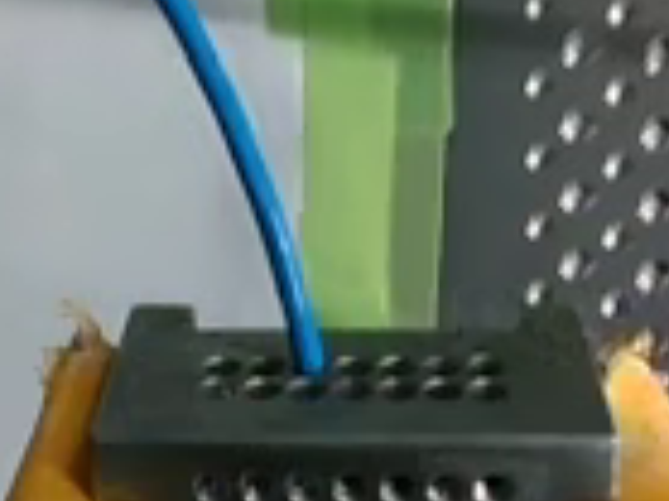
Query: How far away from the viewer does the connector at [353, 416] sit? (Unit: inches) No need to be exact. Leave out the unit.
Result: 5
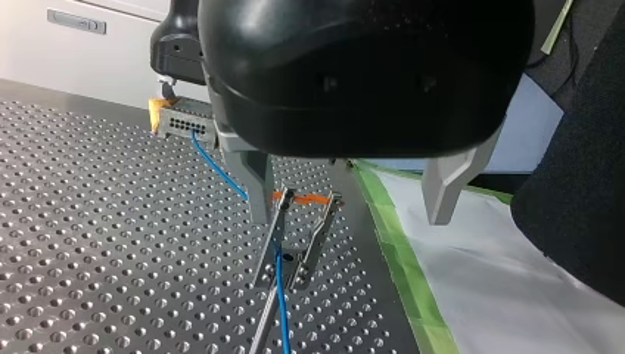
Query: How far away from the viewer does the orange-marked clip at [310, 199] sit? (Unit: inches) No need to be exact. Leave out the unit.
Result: 9
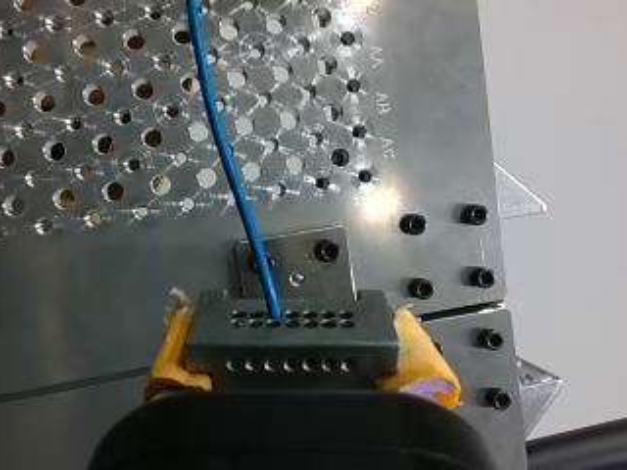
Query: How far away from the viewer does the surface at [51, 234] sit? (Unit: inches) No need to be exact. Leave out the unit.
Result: 10
